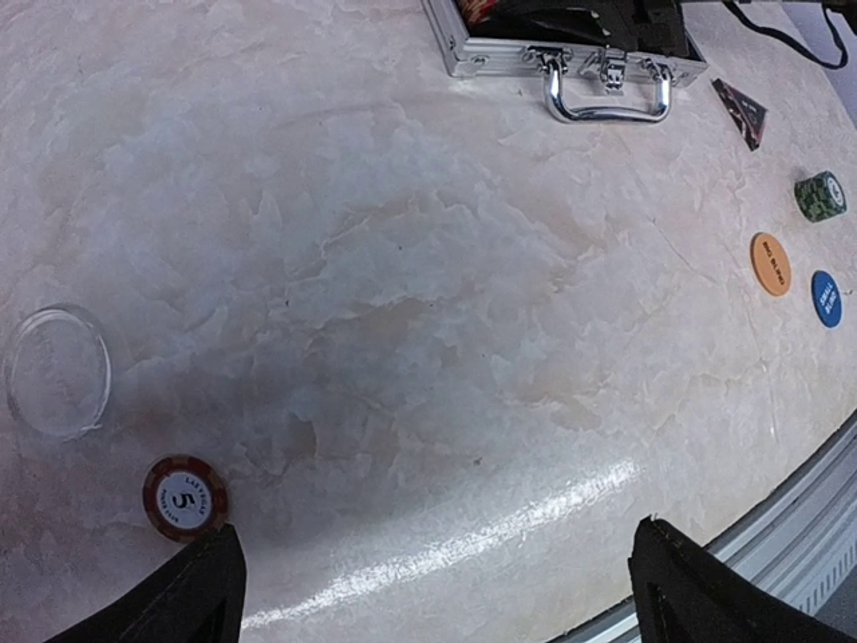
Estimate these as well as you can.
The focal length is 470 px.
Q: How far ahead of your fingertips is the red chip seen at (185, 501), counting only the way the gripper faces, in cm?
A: 6.3 cm along the approach axis.
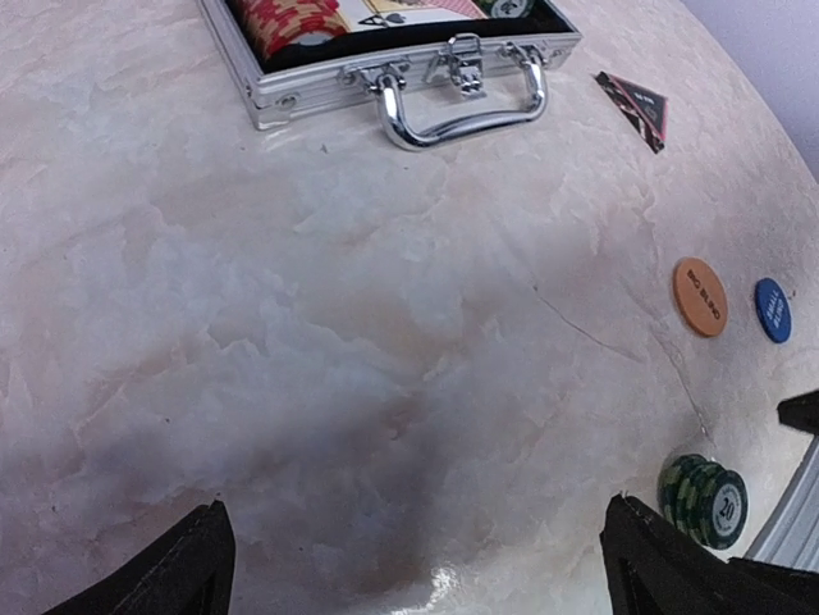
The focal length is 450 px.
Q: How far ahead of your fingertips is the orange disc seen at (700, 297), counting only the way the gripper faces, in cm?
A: 14.4 cm along the approach axis.
